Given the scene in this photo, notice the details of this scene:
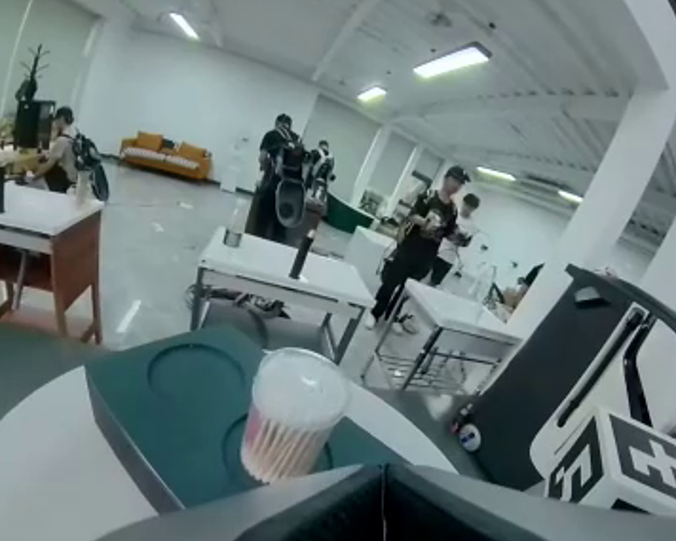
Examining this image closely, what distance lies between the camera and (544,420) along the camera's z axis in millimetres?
902

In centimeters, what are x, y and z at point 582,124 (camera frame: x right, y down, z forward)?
(265.5, -181.8, 251.1)

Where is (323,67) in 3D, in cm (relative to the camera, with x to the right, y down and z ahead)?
(-31.3, -336.5, 446.2)

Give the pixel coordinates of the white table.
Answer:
[21,509]

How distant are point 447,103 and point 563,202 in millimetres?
2555

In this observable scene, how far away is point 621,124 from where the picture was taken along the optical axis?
1.291 m

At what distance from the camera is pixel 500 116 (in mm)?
3444

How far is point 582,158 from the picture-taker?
10.589ft

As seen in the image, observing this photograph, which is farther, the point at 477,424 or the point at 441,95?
the point at 441,95

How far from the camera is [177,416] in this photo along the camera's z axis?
0.604 feet

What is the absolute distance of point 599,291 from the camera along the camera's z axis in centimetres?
88.5

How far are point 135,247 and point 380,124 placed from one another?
4733mm

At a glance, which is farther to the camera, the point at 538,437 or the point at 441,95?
the point at 441,95

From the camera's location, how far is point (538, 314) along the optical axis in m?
1.544

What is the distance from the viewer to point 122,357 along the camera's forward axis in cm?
21.3

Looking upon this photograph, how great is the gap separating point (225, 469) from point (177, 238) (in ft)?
11.292

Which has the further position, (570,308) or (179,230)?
(179,230)

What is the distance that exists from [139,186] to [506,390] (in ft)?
17.569
